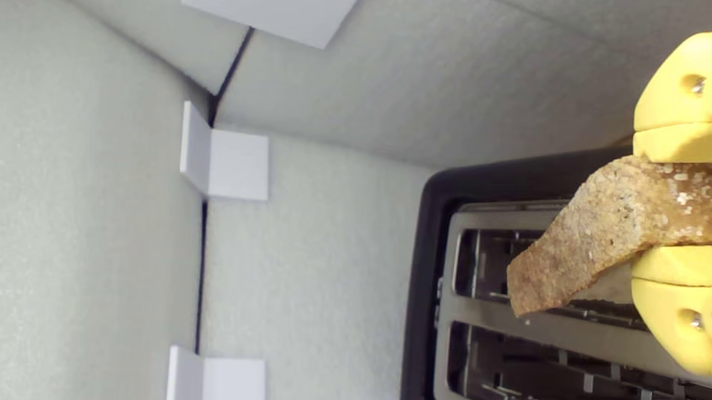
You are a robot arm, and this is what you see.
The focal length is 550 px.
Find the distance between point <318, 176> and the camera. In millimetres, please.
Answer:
roughly 593 millimetres
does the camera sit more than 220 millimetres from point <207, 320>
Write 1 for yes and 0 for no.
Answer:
1
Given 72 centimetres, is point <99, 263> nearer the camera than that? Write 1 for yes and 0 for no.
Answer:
1
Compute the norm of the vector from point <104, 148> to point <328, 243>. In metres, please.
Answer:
roughly 0.241 metres
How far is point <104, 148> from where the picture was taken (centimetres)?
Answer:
roughly 40.4 centimetres
